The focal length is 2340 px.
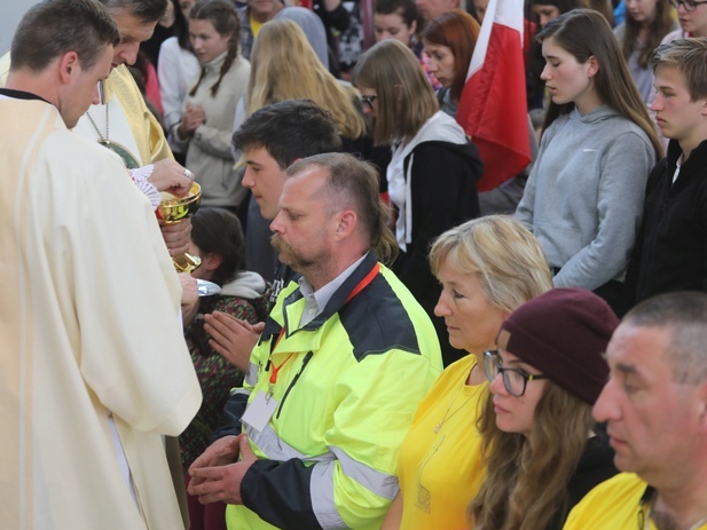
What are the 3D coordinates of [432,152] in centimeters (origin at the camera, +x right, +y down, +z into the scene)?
(37, -52, 1086)

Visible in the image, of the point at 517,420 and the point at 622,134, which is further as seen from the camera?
the point at 622,134

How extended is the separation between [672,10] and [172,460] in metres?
7.41

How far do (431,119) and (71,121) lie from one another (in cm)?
454

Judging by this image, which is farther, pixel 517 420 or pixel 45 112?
pixel 45 112

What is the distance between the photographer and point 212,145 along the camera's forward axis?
48.3ft

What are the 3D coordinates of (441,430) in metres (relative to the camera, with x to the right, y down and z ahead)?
(0.23, 0.43, 6.11)

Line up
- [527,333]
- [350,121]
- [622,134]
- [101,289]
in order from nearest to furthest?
[527,333] → [101,289] → [622,134] → [350,121]

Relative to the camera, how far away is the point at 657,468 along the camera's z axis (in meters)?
4.29

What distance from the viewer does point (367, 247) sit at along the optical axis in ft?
23.5

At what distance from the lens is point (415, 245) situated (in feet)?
35.6

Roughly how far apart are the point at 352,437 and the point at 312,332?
2.04ft

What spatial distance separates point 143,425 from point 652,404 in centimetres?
271

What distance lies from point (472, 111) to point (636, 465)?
7929mm

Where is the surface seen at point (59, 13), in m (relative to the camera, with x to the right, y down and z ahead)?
(-0.82, -0.70, 6.51)

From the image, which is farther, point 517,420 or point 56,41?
point 56,41

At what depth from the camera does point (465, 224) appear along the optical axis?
21.3ft

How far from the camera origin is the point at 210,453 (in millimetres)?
7566

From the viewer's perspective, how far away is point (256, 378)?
7964 mm

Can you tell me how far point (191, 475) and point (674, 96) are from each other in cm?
234

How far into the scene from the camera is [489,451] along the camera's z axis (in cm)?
560

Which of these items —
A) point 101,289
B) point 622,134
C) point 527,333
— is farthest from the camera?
point 622,134

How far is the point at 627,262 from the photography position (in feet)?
30.6
